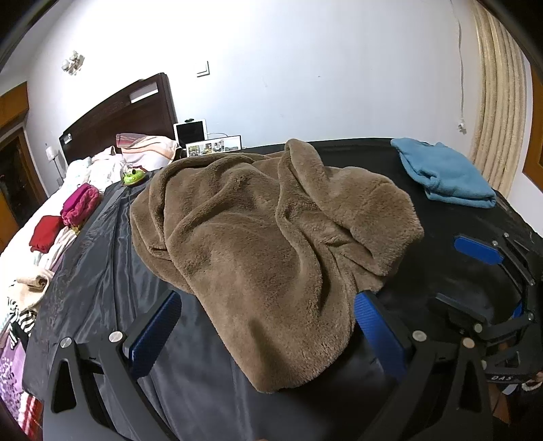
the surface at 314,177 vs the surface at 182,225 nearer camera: surface at 314,177
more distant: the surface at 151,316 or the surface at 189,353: surface at 189,353
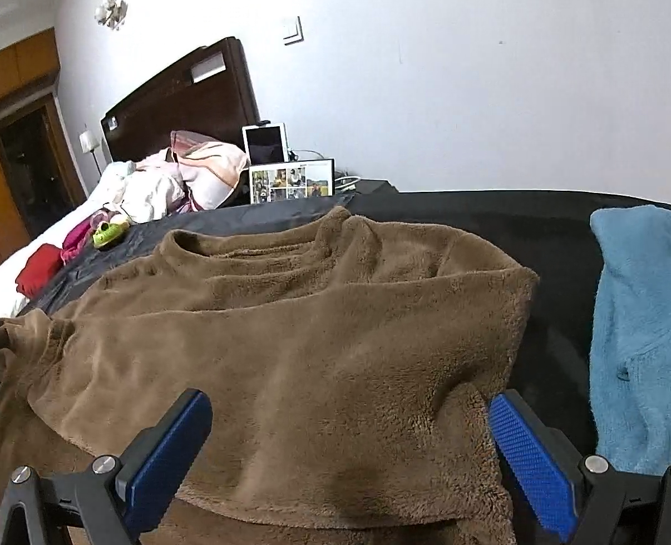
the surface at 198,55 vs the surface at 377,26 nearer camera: surface at 377,26
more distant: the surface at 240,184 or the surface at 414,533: surface at 240,184
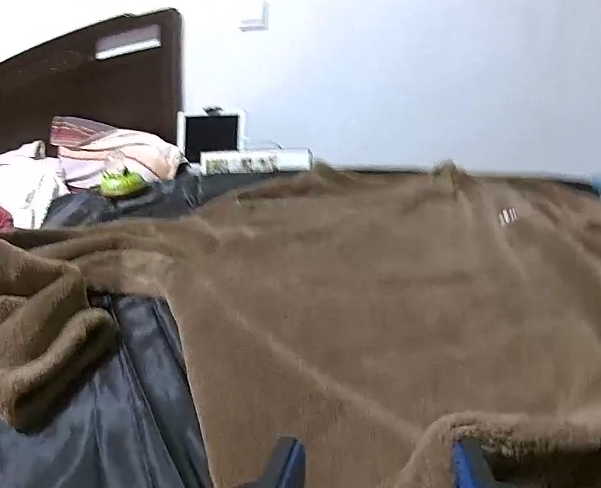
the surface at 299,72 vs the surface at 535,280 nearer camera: surface at 535,280
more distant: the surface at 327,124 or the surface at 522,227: surface at 327,124
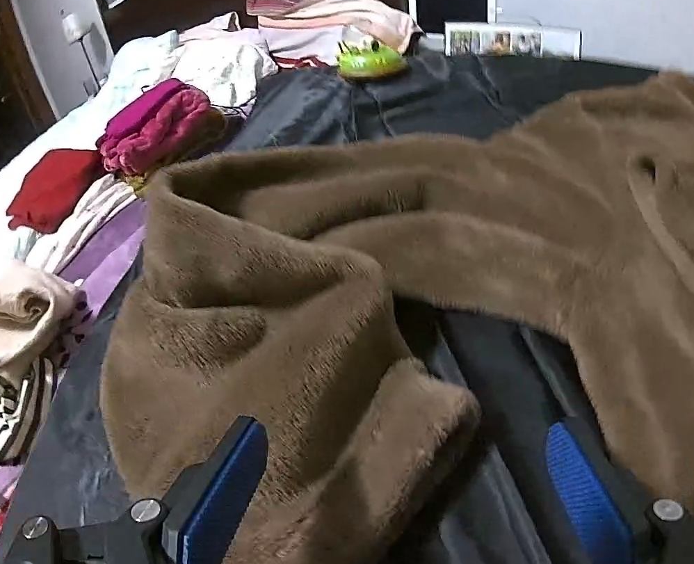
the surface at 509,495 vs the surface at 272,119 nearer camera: surface at 509,495
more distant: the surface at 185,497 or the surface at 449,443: surface at 449,443
